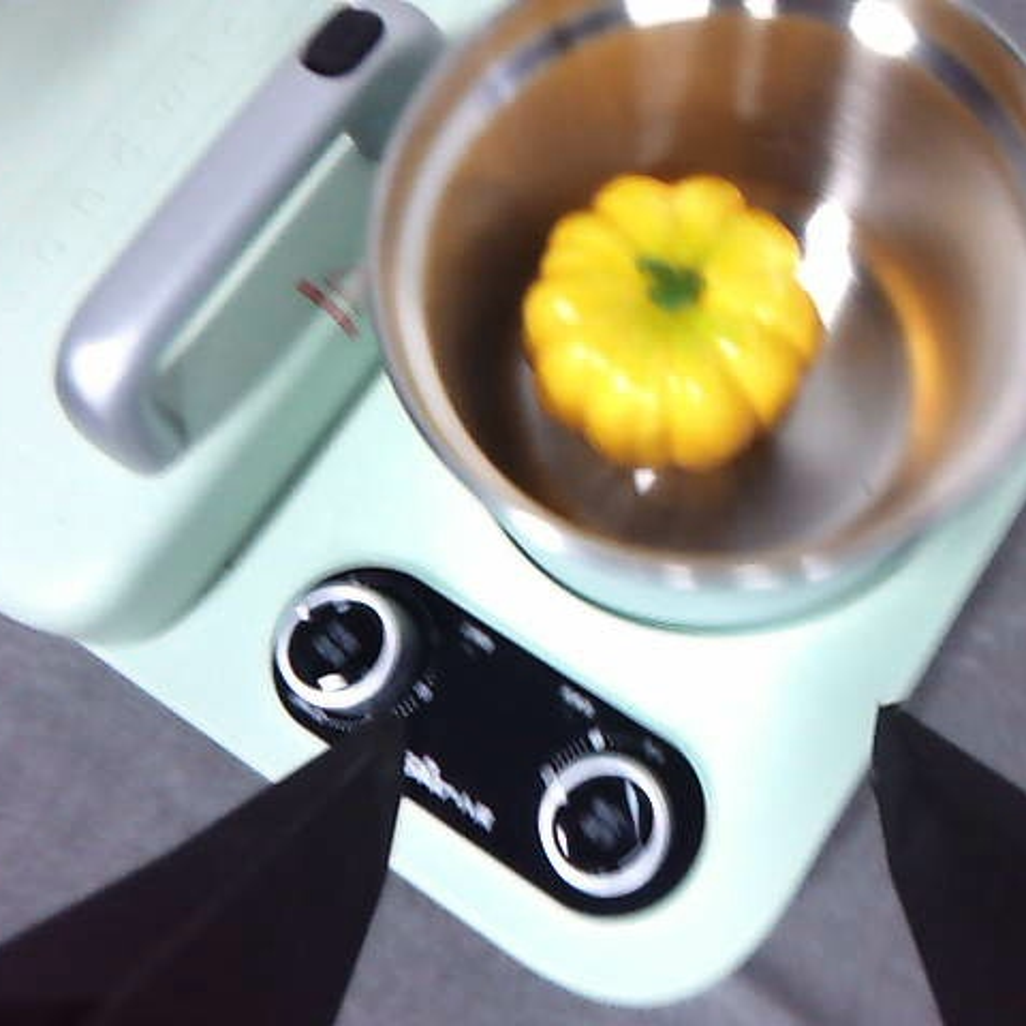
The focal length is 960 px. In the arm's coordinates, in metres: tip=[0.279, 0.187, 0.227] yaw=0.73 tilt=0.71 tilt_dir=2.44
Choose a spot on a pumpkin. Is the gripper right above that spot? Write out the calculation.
Pumpkin: pixel (672, 321)
Spot straight below the gripper: (694, 796)
Offset right in the picture: about -0.002 m
Offset up in the picture: about 0.112 m
Picture right, in the arm's axes = (cos(yaw), sin(yaw)) = (cos(0.73), sin(0.73)) = (0.745, 0.667)
Picture up, in the arm's axes = (-sin(yaw), cos(yaw)) = (-0.667, 0.745)
Move = offset right * picture right + offset up * picture up = -0.002 * (0.745, 0.667) + 0.112 * (-0.667, 0.745) = (-0.076, 0.082) m
Target = tip + move = (0.279, 0.187) + (-0.076, 0.082) = (0.203, 0.269) m
Length of the move = sqrt((-0.076)^2 + 0.082^2) = 0.112 m
Lined up (within 0.02 m)? 0.112 >= 0.02, so no
